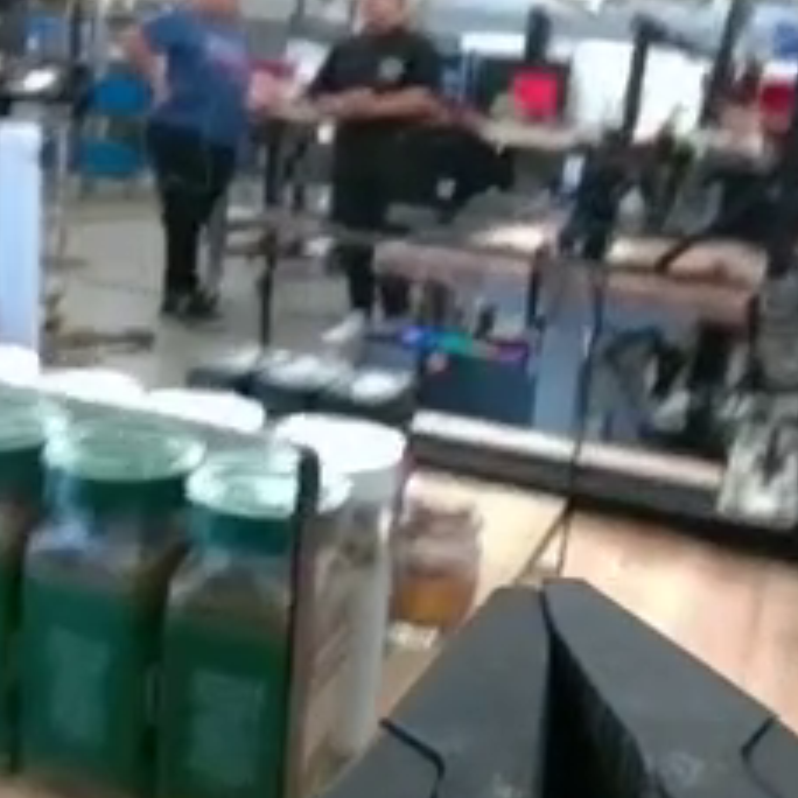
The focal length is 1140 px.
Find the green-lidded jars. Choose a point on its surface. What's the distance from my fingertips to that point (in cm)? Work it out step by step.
Where the fingertips would meet: pixel (543, 631), depth ≈ 11.0 cm
Green-lidded jars: pixel (50, 600), depth ≈ 29.9 cm
Forward = object depth - fingertip depth = 29.9 - 11.0 = 18.9 cm
Right of the fingertips ≈ -11.3 cm
Down from the fingertips ≈ 2.5 cm
Straight-line distance = √(forward² + right² + down²) = √(18.9² + (-11.3)² + 2.5²) = 22.2 cm
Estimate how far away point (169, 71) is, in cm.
363.2
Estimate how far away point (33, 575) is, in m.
0.301
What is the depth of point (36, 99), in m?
3.516
